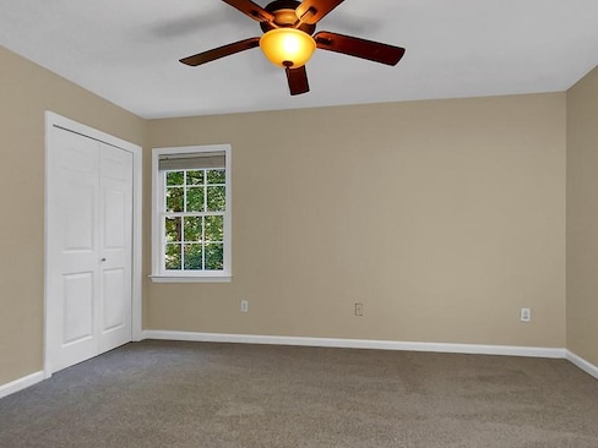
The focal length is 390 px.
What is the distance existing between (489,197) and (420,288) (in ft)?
3.60

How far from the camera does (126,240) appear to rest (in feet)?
14.1

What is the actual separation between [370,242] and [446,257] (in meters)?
0.75

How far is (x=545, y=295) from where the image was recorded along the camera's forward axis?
11.5ft

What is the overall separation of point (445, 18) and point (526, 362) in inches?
114

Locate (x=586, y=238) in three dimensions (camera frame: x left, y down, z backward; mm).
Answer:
(-2386, 116, -3089)

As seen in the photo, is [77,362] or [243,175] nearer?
[77,362]

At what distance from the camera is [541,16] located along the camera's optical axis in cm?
229

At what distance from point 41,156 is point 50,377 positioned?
1.74m

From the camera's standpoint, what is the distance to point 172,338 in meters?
4.44

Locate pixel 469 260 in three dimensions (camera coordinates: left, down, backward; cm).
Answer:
(-166, 35, -369)

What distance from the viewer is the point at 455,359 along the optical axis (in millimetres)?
3484

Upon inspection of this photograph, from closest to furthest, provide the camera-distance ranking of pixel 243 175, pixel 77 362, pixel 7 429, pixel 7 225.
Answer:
pixel 7 429 < pixel 7 225 < pixel 77 362 < pixel 243 175

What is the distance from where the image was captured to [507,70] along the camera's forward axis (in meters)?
3.07

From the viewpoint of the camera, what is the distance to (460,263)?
371 centimetres

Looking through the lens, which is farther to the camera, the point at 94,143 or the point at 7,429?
the point at 94,143

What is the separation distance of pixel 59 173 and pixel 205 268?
5.58ft

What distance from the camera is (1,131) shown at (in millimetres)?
2915

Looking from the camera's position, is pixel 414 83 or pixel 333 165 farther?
pixel 333 165

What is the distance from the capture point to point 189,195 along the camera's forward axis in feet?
14.9

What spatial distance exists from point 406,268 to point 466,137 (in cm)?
141

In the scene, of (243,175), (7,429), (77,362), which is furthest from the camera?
(243,175)

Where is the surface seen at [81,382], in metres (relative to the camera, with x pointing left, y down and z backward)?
(1.64, 1.20, -3.15)
